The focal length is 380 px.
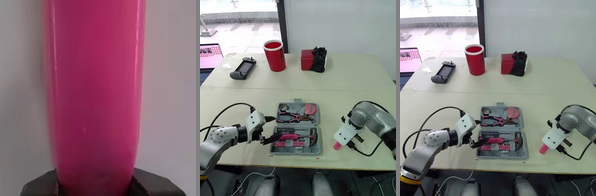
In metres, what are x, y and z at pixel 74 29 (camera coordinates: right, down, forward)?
(-0.005, -0.013, 0.076)

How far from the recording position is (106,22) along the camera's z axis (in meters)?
0.08

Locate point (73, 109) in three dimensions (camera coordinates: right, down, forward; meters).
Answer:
(-0.005, 0.002, 0.079)

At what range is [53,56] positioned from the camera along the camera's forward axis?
0.08 metres

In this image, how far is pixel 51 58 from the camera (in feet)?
0.26

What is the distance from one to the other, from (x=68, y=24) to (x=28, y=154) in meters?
0.03

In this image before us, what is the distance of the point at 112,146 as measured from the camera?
82 mm

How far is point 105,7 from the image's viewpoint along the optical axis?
0.247 feet

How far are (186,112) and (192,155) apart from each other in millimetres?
11

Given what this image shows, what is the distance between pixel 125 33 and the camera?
77 mm

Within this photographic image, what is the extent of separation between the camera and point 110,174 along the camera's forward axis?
8.3cm

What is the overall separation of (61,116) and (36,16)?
0.072 ft

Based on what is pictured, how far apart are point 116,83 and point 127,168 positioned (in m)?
0.02

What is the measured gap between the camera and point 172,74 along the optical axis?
0.09 metres

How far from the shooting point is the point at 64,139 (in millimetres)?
82

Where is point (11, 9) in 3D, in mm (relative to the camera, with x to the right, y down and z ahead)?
(-19, -19, 83)
